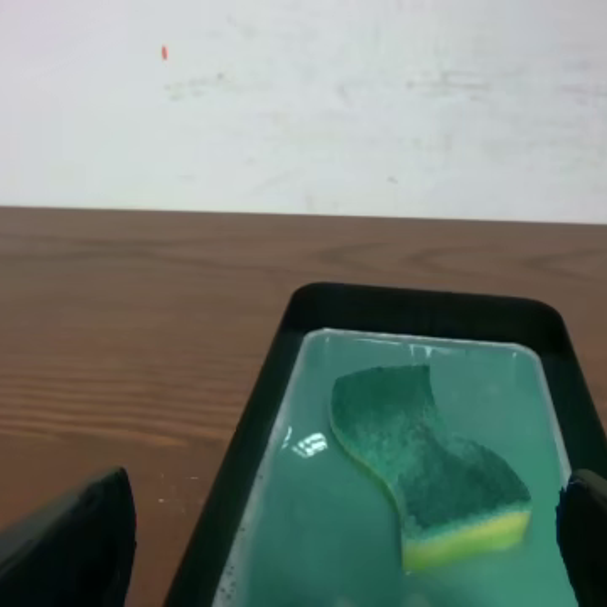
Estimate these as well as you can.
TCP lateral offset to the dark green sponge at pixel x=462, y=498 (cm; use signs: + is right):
5
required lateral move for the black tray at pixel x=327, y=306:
left
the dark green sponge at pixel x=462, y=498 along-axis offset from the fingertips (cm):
12
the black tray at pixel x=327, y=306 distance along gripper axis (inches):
12
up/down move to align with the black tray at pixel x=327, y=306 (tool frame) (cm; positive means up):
-11
